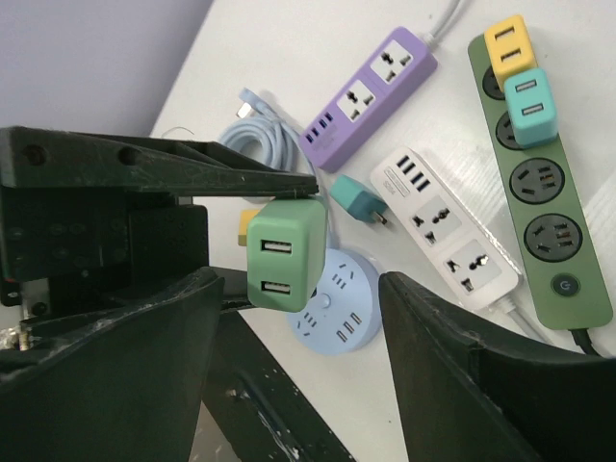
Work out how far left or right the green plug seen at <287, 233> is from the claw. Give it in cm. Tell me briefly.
0.4 cm to the left, roughly.
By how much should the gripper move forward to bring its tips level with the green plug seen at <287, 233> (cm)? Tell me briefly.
1.0 cm more.
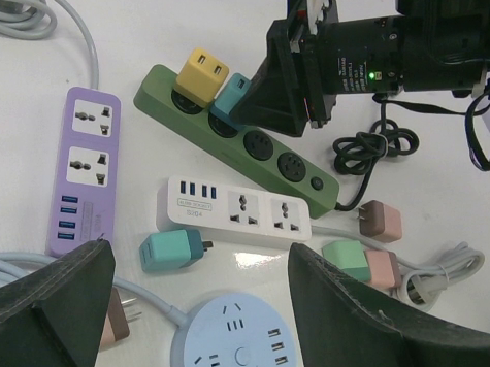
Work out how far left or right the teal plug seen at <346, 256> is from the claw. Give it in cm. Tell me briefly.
14.7 cm to the right, roughly.
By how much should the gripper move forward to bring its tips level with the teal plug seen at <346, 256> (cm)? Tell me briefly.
15.0 cm more.
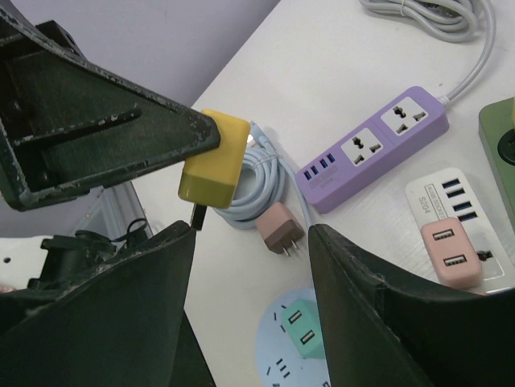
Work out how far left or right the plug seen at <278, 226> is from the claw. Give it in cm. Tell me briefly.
2.7 cm to the right, roughly.
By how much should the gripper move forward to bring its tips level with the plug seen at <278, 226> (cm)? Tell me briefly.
11.4 cm more.
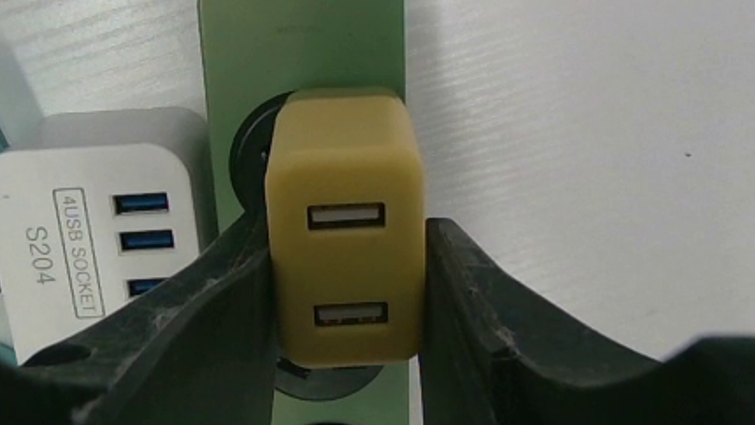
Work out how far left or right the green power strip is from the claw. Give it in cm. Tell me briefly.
1.3 cm to the left, roughly.
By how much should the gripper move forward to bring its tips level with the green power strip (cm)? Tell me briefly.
3.3 cm more.
